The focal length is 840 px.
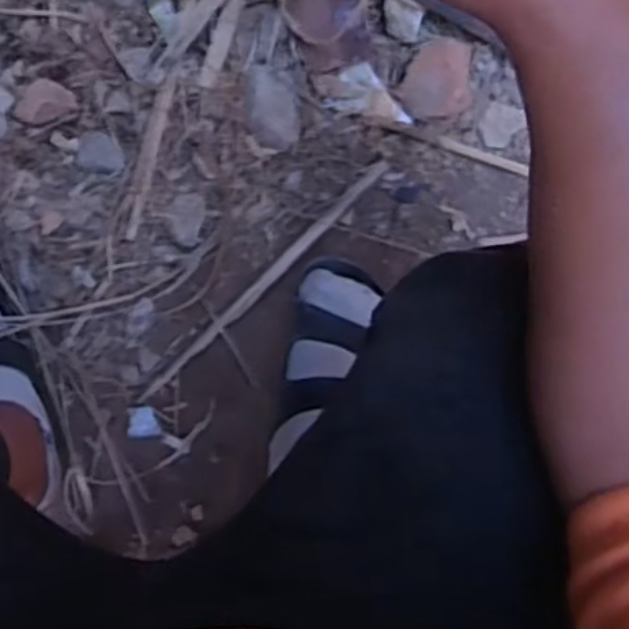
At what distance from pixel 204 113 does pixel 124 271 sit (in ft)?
0.53

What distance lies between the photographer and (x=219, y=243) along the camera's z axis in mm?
779

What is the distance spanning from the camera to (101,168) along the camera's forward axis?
2.438ft

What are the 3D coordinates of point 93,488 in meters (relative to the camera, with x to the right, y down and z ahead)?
(-0.209, 0.164, 0.791)

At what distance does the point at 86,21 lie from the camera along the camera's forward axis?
75.6cm

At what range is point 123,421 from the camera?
789mm

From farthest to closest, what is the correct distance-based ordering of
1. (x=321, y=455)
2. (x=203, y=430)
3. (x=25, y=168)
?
(x=203, y=430), (x=25, y=168), (x=321, y=455)

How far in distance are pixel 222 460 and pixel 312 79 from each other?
1.218ft

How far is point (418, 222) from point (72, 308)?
1.111 ft

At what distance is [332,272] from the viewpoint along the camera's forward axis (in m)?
0.80

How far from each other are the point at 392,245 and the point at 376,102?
14.0 cm

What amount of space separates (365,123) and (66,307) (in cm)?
32.1

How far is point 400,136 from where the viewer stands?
2.576 ft

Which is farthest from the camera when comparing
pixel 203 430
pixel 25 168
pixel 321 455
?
pixel 203 430

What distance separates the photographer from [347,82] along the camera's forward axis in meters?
0.77

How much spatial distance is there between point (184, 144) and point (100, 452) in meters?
0.30

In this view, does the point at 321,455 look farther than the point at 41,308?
No

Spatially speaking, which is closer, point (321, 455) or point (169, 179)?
point (321, 455)

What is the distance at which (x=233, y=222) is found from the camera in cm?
77.9

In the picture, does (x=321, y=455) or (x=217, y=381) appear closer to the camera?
(x=321, y=455)

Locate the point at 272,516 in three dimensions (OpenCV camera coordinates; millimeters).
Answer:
(-23, 109, 457)

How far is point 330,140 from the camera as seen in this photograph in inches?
30.54

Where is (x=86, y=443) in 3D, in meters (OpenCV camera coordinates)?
(-0.215, 0.121, 0.788)
